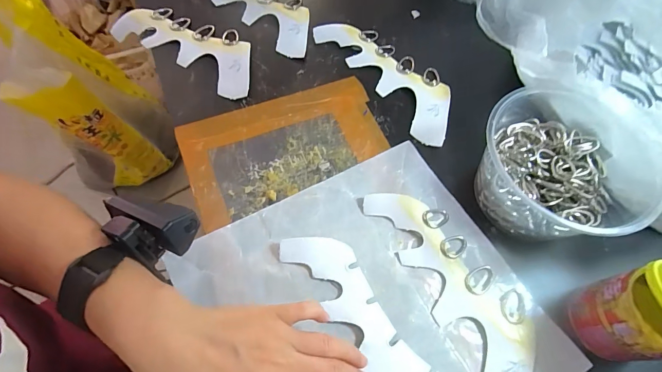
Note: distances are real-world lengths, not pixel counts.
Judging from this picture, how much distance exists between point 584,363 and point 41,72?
35.34 inches

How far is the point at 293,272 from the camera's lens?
12.50 inches

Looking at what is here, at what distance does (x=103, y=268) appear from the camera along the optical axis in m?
0.240

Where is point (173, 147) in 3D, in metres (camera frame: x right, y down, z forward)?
(-0.503, -0.124, 1.137)

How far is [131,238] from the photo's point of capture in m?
0.250

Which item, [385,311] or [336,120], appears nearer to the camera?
[385,311]

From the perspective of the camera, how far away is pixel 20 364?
22.2 centimetres

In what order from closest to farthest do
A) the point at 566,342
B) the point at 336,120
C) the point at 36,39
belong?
1. the point at 566,342
2. the point at 336,120
3. the point at 36,39

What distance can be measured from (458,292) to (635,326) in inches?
4.79

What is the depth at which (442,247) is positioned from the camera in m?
0.338

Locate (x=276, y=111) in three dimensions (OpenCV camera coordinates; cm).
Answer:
(-6.3, -8.6, 41.2)

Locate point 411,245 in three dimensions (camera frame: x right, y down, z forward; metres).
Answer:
(0.076, 0.056, 0.337)

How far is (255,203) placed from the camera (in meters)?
0.349

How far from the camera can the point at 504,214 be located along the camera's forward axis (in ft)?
1.090

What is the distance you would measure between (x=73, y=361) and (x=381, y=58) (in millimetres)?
443

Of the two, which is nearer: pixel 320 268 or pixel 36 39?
pixel 320 268

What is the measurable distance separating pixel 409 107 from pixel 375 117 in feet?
0.145

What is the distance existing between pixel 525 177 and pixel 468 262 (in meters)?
0.096

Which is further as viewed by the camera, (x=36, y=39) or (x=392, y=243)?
(x=36, y=39)

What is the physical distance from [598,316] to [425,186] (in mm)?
178

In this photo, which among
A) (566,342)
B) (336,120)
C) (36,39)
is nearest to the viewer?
(566,342)

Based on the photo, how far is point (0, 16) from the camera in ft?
2.107

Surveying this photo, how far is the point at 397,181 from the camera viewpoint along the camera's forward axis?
14.57 inches
